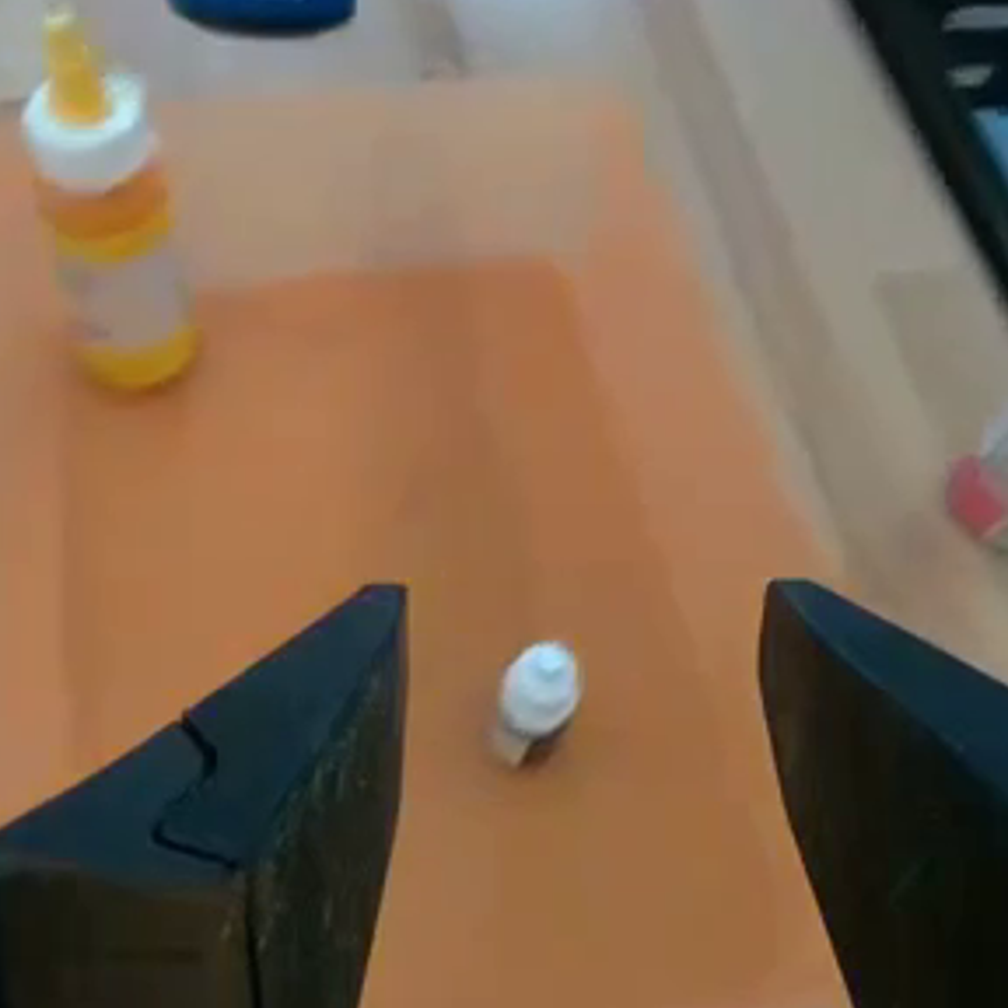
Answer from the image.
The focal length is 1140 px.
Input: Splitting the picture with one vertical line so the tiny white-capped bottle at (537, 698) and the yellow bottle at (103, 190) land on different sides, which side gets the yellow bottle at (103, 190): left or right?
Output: left
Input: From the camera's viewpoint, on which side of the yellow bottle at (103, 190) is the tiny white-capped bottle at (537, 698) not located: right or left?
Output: left
